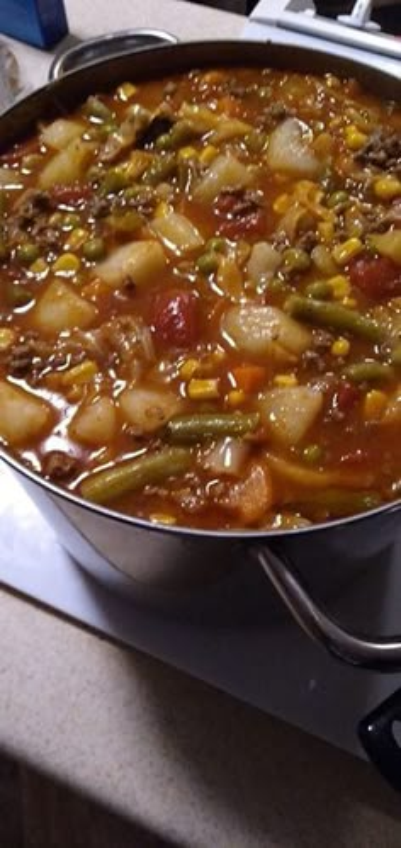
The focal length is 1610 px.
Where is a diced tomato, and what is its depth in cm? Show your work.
Location: (175, 318)
Edge pixels: (174, 289), (179, 345)
Size in the image = √((179 − 174)² + (345 − 289)²) = 56 px
True size ≈ 2.5 cm
Depth = focal length × true size ÷ size in the image = 1610 × 2.5 ÷ 56 = 71.9 cm
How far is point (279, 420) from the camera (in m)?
0.694
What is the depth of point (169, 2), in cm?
101.8
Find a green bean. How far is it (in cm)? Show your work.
Location: (135, 474)
Edge pixels: (82, 493), (189, 456)
Size in the image = √((189 − 82)² + (493 − 456)²) = 113 px
True size ≈ 4.8 cm
Depth = focal length × true size ÷ size in the image = 1610 × 4.8 ÷ 113 = 68.4 cm
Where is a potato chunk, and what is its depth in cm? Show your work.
Location: (265, 332)
Edge pixels: (223, 320), (308, 345)
Size in the image = √((308 − 223)² + (345 − 320)²) = 89 px
True size ≈ 3.9 cm
Depth = focal length × true size ÷ size in the image = 1610 × 3.9 ÷ 89 = 70.6 cm
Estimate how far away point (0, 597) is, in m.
0.742
